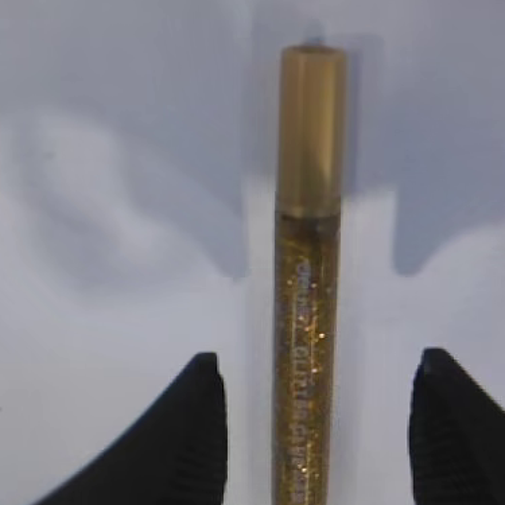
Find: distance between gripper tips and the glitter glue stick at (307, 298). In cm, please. 2.4
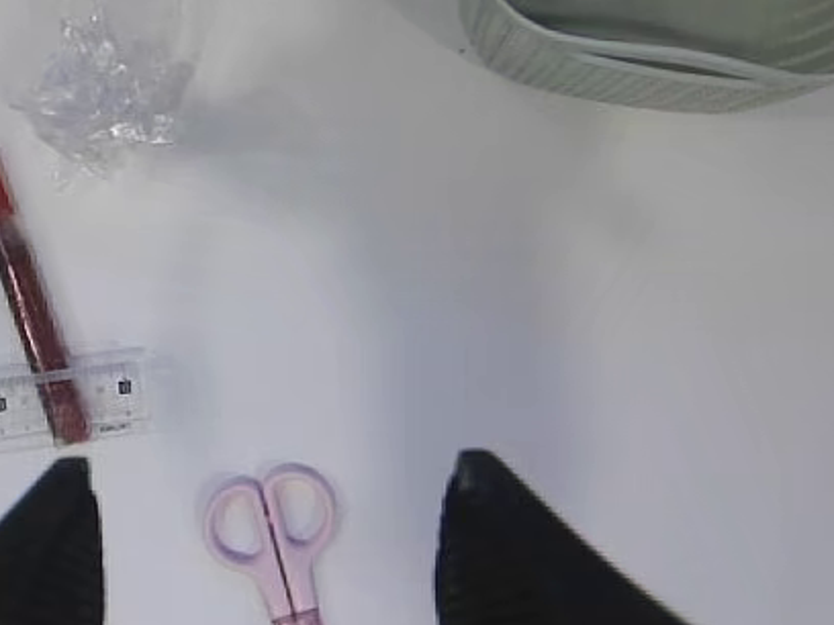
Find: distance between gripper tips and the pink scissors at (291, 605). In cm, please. 29.2
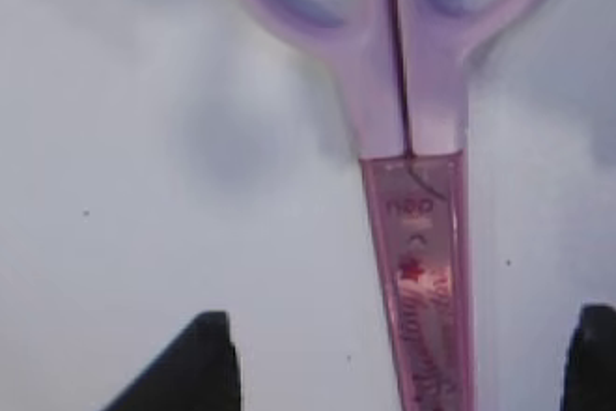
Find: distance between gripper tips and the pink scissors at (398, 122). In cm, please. 4.8
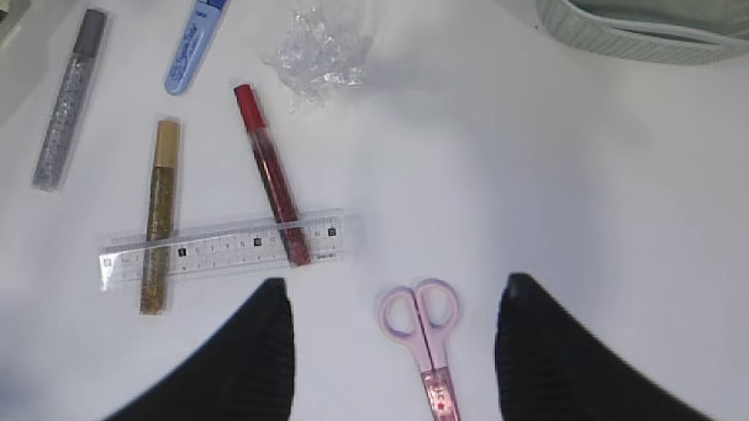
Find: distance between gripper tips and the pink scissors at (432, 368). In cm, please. 29.2
